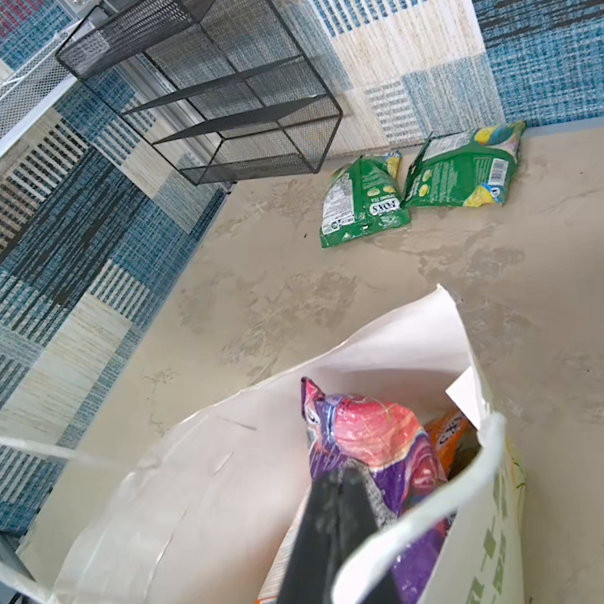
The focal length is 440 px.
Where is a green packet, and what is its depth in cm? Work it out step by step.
Pixel: (465, 165)
Edges: (412, 164), (518, 163)
Apparent size = √((518 - 412)² + (164 - 163)²) = 106 px
Real size ≈ 14.5 cm
Depth = focal length · real size / apparent size = 440 · 14.5 / 106 = 60.2 cm
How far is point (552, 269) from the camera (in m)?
0.462
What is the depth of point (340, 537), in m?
0.073
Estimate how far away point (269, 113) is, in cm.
73.1
